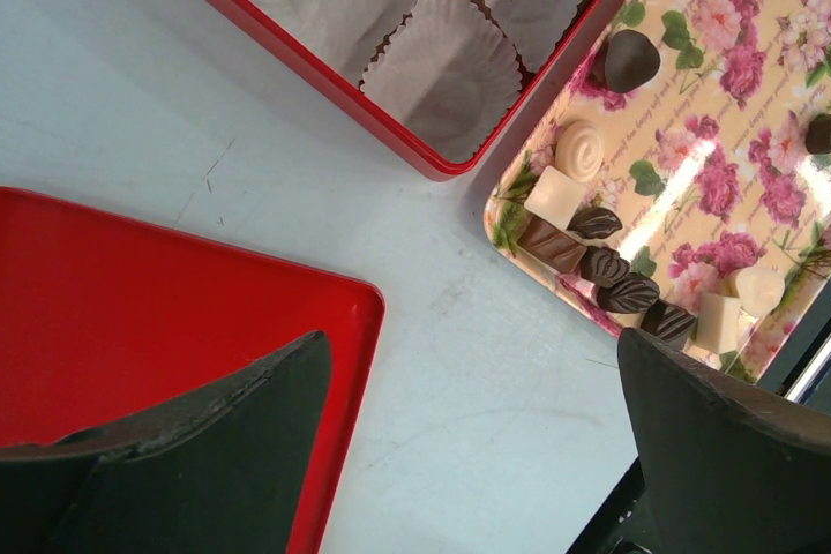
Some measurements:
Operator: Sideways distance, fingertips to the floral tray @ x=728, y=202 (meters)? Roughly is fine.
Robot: Right by 0.16 m
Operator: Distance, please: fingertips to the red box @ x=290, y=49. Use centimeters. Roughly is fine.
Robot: 15 cm
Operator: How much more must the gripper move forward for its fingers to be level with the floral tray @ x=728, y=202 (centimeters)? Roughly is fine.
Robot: 15 cm
